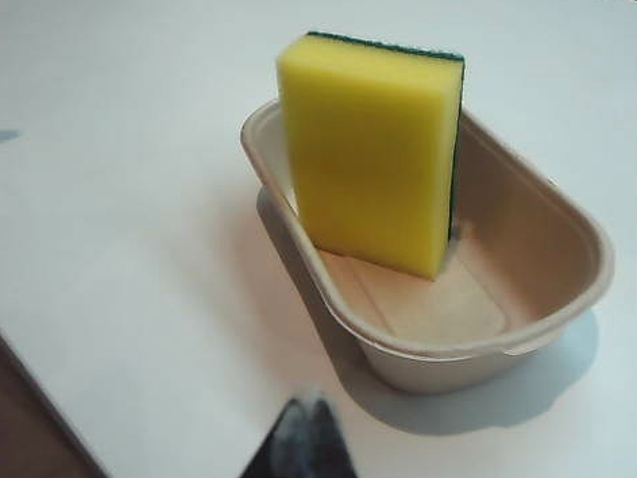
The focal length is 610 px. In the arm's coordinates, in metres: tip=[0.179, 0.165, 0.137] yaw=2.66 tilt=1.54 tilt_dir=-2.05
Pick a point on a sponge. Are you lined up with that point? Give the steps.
Sponge: at (370, 107)
Where the gripper would land if it went straight down: below the picture
Gap right in the picture ≈ 0.008 m
Gap up in the picture ≈ 0.152 m
Picture right, in the arm's axes = (cos(yaw), sin(yaw)) = (cos(2.66), sin(2.66)) = (-0.886, 0.463)
Picture up, in the arm's axes = (-sin(yaw), cos(yaw)) = (-0.463, -0.886)
Move = gap right × picture right + gap up × picture up = 0.008 × (-0.886, 0.463) + 0.152 × (-0.463, -0.886) = (-0.077, -0.131) m
New position = tip + move = (0.179, 0.165) + (-0.077, -0.131) = (0.102, 0.034) m
Distance to move = √((-0.077)² + (-0.131)²) = 0.152 m
Lined up (within 0.02 m)? 0.152 ≥ 0.02, so no
